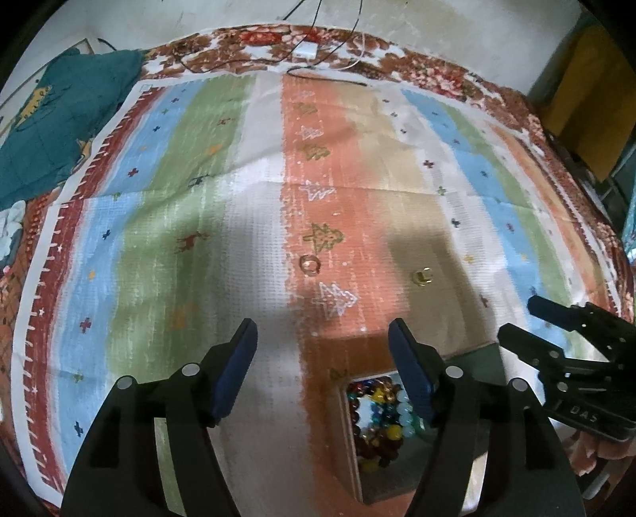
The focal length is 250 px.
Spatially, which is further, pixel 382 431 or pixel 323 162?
pixel 323 162

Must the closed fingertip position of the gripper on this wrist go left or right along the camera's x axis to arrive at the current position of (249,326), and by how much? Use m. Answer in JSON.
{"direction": "left", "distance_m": 0.034}

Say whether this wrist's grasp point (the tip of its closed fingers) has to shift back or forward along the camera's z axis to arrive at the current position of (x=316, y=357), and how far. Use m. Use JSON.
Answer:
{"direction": "forward", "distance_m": 0.064}

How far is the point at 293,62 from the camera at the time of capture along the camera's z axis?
19.63 inches

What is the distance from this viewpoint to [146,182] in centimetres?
25.2

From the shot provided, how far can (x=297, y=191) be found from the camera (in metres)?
0.276

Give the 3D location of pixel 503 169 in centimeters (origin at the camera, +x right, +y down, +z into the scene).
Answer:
(41.9, -21.7, 42.3)

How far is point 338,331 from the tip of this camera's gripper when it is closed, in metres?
0.084

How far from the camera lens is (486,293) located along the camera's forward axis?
254 millimetres

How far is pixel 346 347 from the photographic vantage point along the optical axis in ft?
0.667

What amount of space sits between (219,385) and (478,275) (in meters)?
0.305

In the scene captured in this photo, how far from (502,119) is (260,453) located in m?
1.145

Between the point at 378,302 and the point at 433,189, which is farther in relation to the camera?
the point at 433,189

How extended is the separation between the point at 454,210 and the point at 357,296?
20.6 cm

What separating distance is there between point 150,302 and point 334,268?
0.603 feet

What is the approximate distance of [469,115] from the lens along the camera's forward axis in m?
0.547

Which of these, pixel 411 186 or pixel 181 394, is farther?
pixel 411 186

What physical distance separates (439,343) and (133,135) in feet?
1.827

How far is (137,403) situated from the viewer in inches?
2.09

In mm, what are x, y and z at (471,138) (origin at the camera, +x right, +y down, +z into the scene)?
(367, -306, 462)

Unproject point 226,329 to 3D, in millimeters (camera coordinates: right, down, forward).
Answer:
(-81, 56, 191)

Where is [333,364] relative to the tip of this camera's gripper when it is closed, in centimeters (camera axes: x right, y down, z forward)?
(0.9, 5.1, 6.4)

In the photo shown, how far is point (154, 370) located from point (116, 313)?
0.075m

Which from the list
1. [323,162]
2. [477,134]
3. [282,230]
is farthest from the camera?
[477,134]

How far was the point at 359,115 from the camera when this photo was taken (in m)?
0.396

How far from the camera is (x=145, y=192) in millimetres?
243

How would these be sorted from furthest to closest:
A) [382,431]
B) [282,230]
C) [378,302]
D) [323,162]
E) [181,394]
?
[323,162]
[282,230]
[378,302]
[382,431]
[181,394]
